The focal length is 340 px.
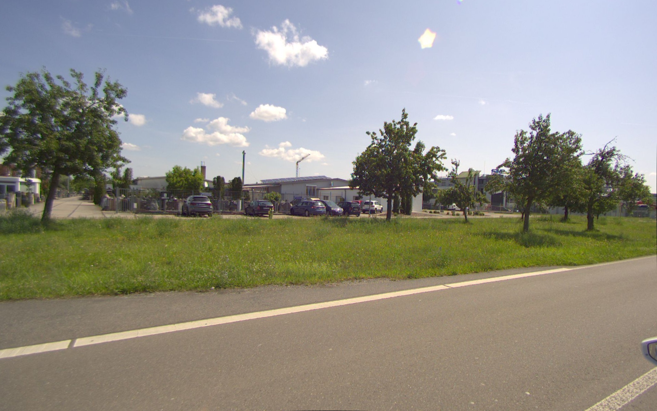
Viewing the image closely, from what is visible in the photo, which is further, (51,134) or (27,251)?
(51,134)

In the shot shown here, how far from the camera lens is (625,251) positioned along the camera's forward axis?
12205mm

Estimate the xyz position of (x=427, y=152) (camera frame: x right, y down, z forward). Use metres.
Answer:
(5.80, -3.21, 20.12)

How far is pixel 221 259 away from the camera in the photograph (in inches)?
311

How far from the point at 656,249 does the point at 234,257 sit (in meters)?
16.4

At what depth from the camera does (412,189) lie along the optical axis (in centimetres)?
2094

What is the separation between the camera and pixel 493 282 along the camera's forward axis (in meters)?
6.97

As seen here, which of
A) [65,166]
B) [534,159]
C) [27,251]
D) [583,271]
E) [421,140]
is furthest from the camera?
[421,140]

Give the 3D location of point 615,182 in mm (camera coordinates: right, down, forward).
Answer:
(17793, -1551, 21101)

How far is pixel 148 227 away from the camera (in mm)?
12333

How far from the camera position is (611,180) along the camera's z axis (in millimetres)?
20564

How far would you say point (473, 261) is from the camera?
8.99 meters

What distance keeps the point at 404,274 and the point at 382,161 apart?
41.0 ft

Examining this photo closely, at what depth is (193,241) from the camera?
972 centimetres

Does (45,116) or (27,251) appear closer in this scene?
(27,251)

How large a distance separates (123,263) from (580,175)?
23552 millimetres

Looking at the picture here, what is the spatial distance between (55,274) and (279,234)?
6573mm

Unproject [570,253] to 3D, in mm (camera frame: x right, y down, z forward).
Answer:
(7658, 1388, 10751)

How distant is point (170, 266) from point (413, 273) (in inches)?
218

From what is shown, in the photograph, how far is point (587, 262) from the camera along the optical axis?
985 cm

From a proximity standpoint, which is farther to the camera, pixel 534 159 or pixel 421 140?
pixel 421 140

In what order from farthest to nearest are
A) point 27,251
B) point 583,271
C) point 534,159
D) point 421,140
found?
point 421,140 > point 534,159 > point 583,271 > point 27,251

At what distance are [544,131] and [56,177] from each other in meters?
21.4
